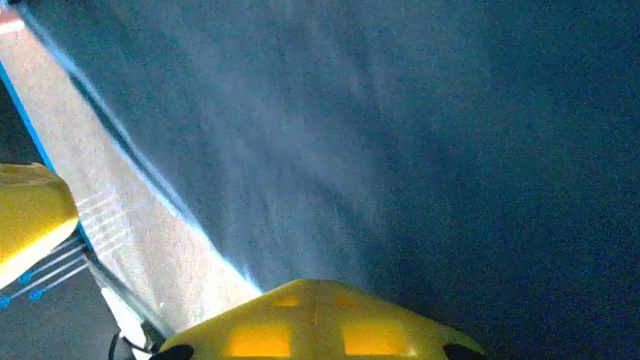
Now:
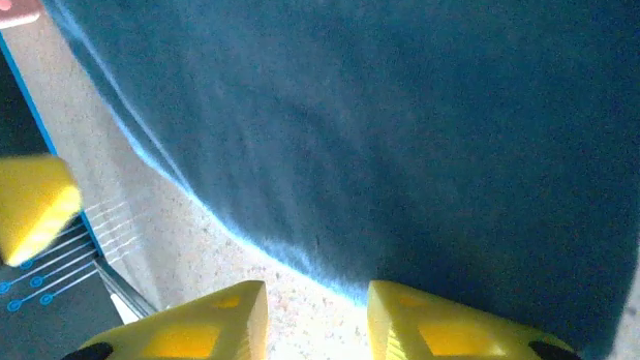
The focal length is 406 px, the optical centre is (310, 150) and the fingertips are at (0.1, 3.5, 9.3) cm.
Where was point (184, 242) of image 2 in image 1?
[184, 252]
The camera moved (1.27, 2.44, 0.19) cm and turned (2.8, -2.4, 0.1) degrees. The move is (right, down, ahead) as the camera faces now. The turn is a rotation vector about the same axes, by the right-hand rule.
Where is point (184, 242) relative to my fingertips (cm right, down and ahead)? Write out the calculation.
Match in image 1: (184, 252)
Lens distortion: small
With the camera's turn undone = (184, 252) rotated by (-2.8, 2.4, -0.1) degrees = (201, 272)
Parallax in y = 272 - 242 = 30 px
Pixels from centre = 272 - 150 = 122 px
Depth = (focal length * move down - pixels from centre * move ahead) / parallax = (406 * 2.44 - 122 * 0.19) / 30 = (990.64 - 23.18) / 30 = 967.46 / 30 = 32.2 cm
Right of the camera = (x - centre x) * depth / focal length = (184 - 310) * 32.2 / 406 = -10.0 cm
Down from the camera = (y - centre y) * depth / focal length = (242 - 150) * 32.2 / 406 = 7.3 cm
From the fingertips = (right, down, depth) - fingertips = (-10.0, 7.3, 32.2) - (0.1, 3.5, 9.3) = (-10.1, 3.8, 22.9) cm
If I closed now, would that point be between the fingertips? no
